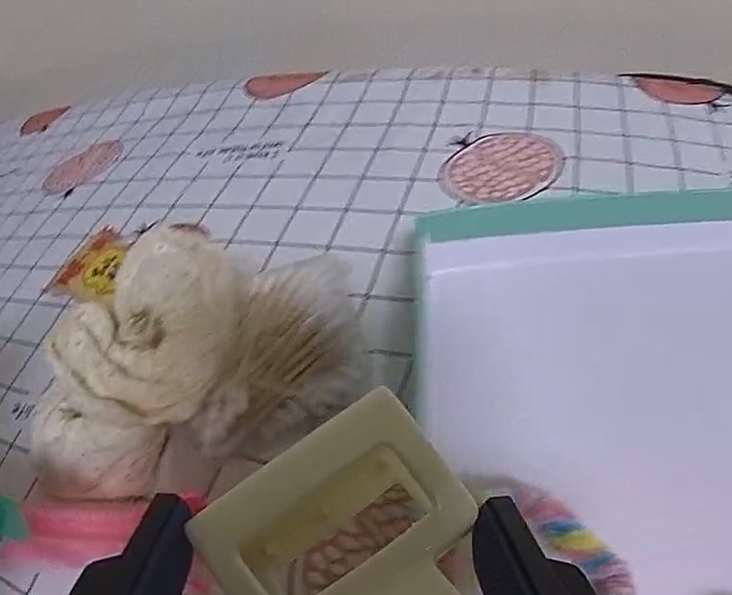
The camera is separated from pixel x=699, y=359 by 20.1 cm.
Pixel x=427, y=163 is at a depth of 32.5 cm.
Comparing how far pixel x=424, y=49 and pixel x=114, y=403 are from the camera, the farther is pixel x=424, y=49.
Of pixel x=442, y=374 and pixel x=27, y=85, the camera is farther from pixel x=27, y=85.
The estimated depth of pixel x=572, y=263 from the camera is 24.6 cm.
From pixel x=27, y=85 to pixel x=442, y=374 it is 65.3 cm.
